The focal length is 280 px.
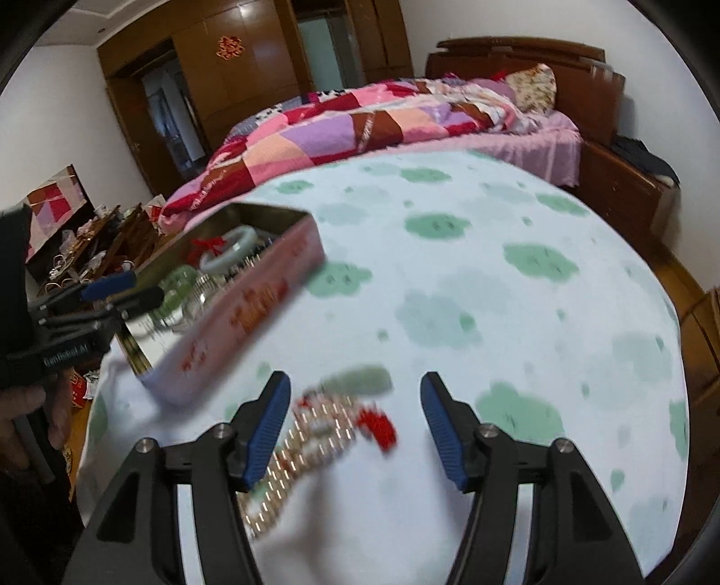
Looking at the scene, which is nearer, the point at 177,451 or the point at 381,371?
the point at 177,451

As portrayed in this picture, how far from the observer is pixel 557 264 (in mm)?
185

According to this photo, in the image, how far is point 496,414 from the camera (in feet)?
0.426

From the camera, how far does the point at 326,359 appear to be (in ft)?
0.591

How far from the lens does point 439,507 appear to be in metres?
0.104

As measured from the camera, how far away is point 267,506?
0.378 feet

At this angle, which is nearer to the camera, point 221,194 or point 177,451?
point 177,451

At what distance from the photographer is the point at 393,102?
37.39 inches

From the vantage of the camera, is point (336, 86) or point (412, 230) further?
point (336, 86)

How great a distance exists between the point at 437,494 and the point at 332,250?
220 millimetres

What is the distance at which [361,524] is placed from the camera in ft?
0.348

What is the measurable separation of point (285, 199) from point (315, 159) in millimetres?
572

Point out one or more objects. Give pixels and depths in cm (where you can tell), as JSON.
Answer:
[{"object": "pearl necklace", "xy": [311, 432]}, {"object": "table", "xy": [495, 315], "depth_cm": 17.3}, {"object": "bed", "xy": [405, 121], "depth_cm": 84.7}]

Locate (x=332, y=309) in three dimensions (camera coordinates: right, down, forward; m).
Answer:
(-0.014, 0.002, 0.209)

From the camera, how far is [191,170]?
3375 mm

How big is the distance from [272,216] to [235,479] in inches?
10.16

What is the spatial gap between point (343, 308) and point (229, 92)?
130.56 inches

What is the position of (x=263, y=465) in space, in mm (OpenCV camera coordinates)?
(-28, 50, 75)
